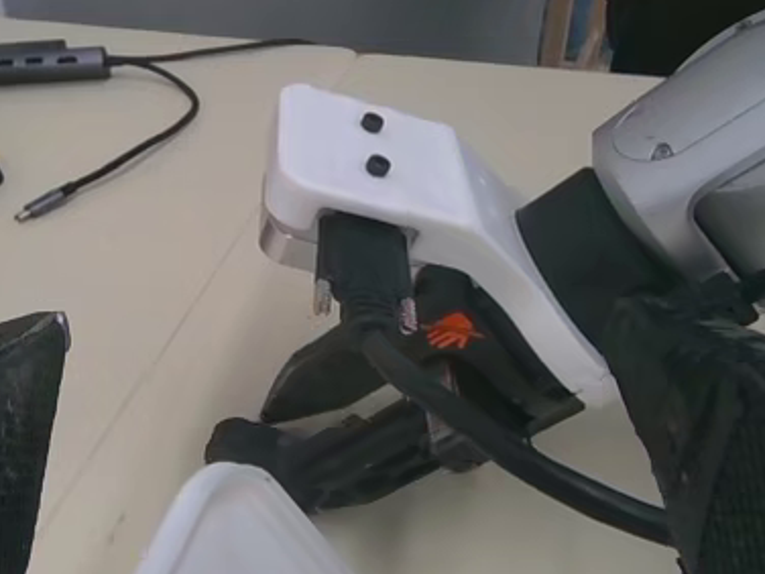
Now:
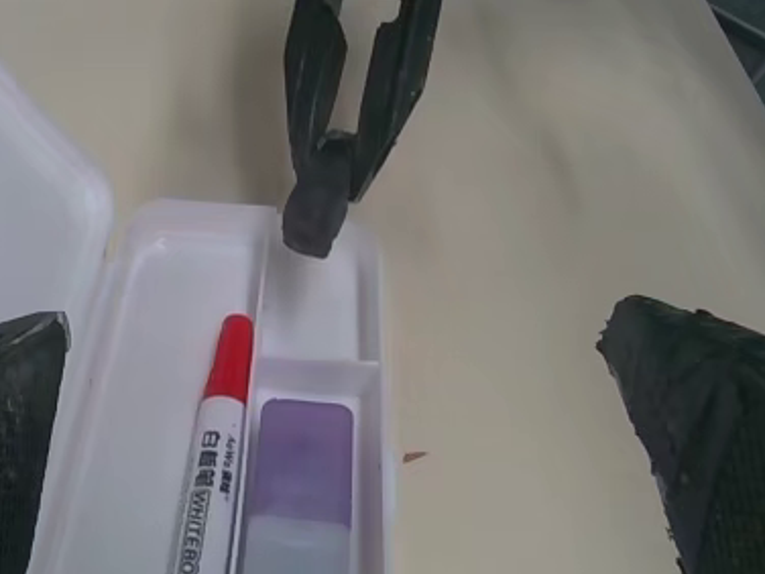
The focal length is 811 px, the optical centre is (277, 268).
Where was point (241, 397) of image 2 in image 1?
out of view
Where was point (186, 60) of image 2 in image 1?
hidden
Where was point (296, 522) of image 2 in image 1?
out of view
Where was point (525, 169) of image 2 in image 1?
out of view
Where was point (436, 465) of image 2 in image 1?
out of view
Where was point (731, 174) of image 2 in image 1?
out of view
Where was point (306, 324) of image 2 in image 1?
out of view
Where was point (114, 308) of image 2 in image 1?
out of view
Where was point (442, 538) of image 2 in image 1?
out of view
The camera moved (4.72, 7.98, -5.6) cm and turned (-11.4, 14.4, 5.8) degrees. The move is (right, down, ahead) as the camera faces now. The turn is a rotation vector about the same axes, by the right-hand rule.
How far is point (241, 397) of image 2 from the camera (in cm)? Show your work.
In image 1: out of view, so can't triangulate
Estimated depth ≈ 22.6 cm
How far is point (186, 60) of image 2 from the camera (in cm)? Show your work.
In image 1: hidden, so can't triangulate
Estimated depth ≈ 35.6 cm
